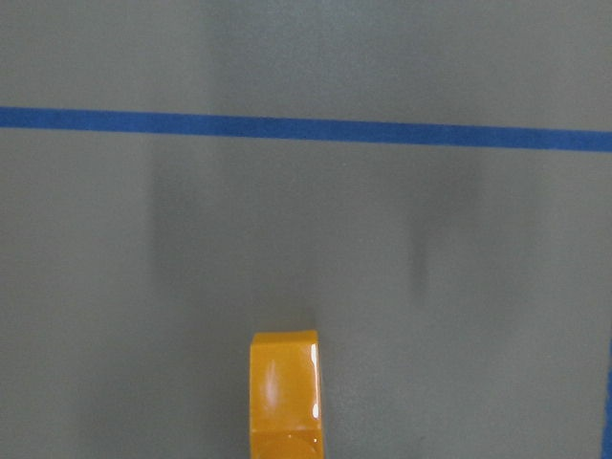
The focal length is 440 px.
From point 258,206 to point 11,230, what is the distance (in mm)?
122

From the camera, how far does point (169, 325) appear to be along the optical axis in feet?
0.73

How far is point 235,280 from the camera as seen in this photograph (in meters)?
0.22

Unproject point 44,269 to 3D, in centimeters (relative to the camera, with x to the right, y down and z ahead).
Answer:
(-13.0, 2.0, 21.9)

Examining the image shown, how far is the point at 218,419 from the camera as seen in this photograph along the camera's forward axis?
225 millimetres

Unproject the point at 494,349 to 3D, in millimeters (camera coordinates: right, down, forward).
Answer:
(95, 61, 223)

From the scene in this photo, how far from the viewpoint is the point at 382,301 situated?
0.727 ft

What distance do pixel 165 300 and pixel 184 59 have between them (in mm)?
118

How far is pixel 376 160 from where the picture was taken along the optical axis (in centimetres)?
21.6

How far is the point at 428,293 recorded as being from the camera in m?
0.22

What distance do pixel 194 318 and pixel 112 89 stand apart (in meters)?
0.12

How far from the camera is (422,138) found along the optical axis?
0.22 meters

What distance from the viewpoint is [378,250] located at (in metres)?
0.22

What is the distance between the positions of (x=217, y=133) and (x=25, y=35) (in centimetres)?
10.3

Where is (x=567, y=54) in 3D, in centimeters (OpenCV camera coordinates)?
(12.6, -8.4, 21.3)

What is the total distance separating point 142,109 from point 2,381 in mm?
155

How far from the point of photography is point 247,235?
21.9cm

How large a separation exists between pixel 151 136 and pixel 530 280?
0.20 m
